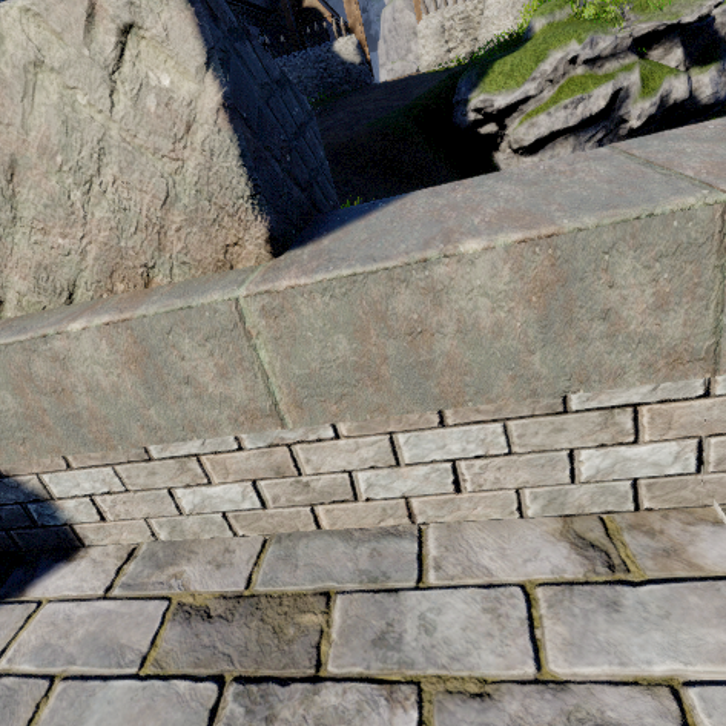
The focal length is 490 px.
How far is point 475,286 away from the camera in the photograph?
1406 millimetres

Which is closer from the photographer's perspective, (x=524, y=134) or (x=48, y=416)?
(x=48, y=416)

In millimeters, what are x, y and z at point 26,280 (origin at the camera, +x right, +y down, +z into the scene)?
(-1348, -335, 1886)

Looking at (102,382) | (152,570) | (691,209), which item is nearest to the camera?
(691,209)

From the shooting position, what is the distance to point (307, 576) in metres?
1.84

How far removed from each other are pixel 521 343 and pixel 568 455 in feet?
1.53

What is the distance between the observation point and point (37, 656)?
6.00 feet

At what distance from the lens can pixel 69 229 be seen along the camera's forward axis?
1.75 metres

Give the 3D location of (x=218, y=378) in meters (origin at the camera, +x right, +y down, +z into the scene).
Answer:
(-0.50, 0.05, 1.68)

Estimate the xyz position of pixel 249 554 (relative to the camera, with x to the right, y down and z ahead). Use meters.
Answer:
(-0.46, 0.76, 2.01)

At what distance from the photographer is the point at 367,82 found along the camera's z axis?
30437mm

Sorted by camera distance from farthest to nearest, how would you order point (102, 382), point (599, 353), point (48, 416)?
point (48, 416), point (102, 382), point (599, 353)

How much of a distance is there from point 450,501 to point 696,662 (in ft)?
2.54

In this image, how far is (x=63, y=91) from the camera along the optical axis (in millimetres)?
1498

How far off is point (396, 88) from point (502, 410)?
87.1 feet

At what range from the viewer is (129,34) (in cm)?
139

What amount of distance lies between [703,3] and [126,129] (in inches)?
874

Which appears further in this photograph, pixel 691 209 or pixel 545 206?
pixel 545 206

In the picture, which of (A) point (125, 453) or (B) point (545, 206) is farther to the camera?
(A) point (125, 453)

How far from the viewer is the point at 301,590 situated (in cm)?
184

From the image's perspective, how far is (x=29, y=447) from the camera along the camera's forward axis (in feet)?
6.46

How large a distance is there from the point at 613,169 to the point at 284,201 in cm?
117

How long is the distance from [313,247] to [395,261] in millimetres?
453
